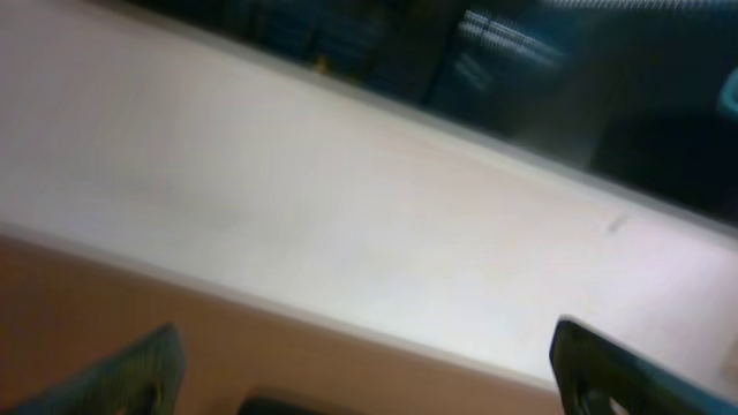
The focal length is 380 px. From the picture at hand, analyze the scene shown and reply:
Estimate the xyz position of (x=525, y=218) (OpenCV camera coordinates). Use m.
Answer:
(0.269, 0.017, 0.650)

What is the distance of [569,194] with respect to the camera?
2.120ft

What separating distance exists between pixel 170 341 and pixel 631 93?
783mm

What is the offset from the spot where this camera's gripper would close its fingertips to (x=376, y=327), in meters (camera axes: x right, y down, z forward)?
(0.012, 0.181, 0.575)

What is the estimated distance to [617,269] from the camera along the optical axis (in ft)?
2.214

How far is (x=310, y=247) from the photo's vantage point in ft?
2.095

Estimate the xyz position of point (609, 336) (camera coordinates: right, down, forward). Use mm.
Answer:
(450, 240, 698)

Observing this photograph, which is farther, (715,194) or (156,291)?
(715,194)

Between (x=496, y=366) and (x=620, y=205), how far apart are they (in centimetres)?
36.6

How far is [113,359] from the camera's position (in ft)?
0.237

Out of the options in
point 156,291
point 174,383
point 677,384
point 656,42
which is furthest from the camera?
point 656,42

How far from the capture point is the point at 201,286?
0.634 meters

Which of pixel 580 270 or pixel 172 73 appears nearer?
pixel 172 73

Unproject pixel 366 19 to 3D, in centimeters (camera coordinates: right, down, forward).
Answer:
(-0.7, -29.9, 58.9)

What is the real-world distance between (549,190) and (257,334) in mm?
530

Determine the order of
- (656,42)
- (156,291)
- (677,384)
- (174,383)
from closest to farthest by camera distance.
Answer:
(677,384) < (174,383) < (156,291) < (656,42)

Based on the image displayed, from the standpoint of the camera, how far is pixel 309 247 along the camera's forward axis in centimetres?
63.8

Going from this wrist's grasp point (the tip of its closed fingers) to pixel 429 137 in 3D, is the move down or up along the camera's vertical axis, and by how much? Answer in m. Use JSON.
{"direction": "up", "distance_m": 0.150}

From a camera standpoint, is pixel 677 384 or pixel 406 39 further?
pixel 406 39

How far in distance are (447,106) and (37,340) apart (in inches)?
24.32

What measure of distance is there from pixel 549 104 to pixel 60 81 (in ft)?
2.567

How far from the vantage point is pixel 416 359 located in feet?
2.094

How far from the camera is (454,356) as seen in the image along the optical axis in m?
0.688

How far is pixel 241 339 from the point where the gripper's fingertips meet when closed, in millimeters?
487

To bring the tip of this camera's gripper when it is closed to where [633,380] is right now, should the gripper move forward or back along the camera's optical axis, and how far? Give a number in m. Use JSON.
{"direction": "back", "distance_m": 0.029}

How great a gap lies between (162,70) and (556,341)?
0.653 m

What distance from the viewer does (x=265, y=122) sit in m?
0.597
